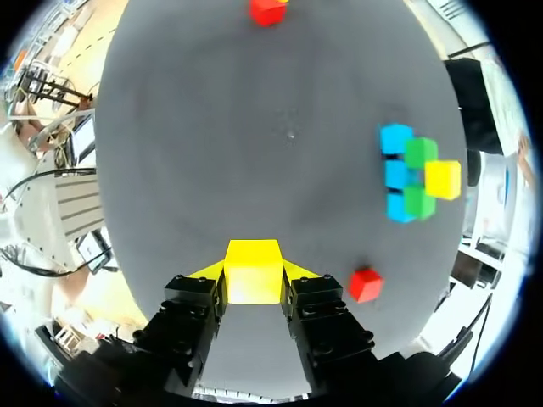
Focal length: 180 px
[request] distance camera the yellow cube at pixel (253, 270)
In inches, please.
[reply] approximately 3.4 in
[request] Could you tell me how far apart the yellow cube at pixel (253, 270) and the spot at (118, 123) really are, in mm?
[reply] approximately 199 mm
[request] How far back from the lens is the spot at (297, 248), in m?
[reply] approximately 0.172 m
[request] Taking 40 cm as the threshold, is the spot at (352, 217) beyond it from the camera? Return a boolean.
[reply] false
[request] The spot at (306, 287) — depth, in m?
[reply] approximately 0.069 m
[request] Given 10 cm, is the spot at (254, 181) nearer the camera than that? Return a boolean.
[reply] false
